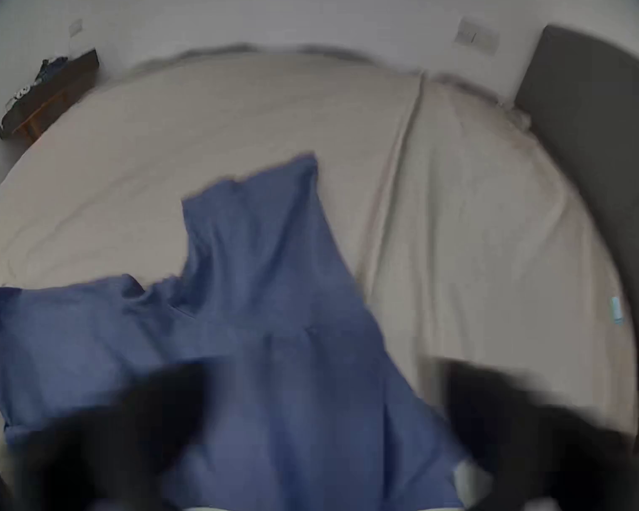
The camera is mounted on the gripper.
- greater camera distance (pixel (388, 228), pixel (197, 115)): Pixel (197, 115).
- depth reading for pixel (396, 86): 0.502 m.
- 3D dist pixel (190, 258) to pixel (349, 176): 0.193 m.
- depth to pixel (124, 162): 0.279 m.
